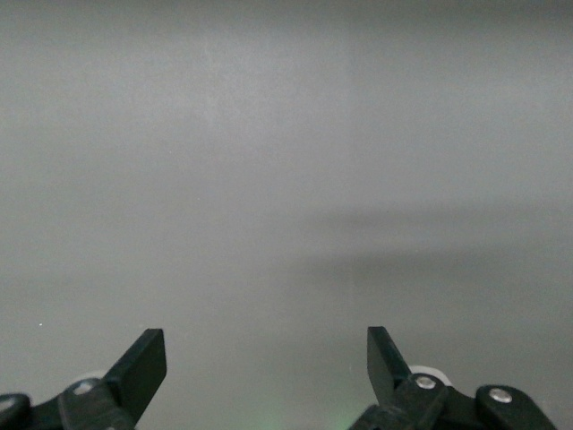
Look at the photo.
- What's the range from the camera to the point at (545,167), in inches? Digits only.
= 21
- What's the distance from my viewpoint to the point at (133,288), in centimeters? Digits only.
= 61
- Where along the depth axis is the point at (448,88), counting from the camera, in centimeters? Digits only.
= 52
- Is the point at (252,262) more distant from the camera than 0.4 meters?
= Yes.
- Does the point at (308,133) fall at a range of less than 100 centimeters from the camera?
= Yes.
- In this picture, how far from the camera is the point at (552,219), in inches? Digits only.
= 22
